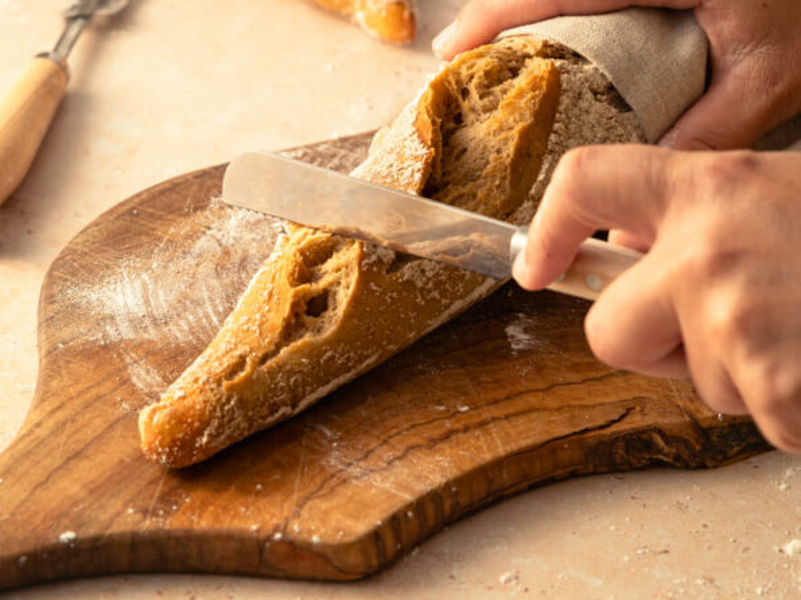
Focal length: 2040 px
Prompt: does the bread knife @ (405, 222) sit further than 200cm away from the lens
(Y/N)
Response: N

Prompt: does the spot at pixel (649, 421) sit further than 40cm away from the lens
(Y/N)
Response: Y

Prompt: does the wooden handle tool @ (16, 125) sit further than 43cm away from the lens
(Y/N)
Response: Y

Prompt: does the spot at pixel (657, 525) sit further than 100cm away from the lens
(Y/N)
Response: N

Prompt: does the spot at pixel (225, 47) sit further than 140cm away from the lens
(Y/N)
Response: N

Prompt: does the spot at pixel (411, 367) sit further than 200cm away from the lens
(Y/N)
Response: N

